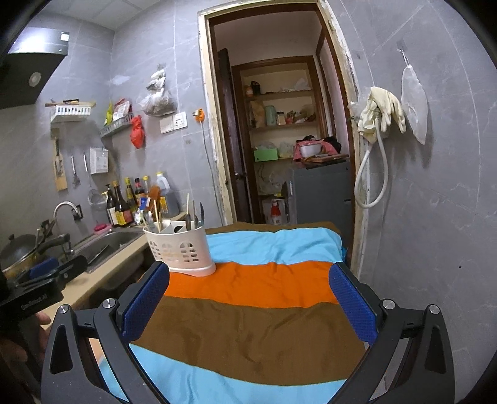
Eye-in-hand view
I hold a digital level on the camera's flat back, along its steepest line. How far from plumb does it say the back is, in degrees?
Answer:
14
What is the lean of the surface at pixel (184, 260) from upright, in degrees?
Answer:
5
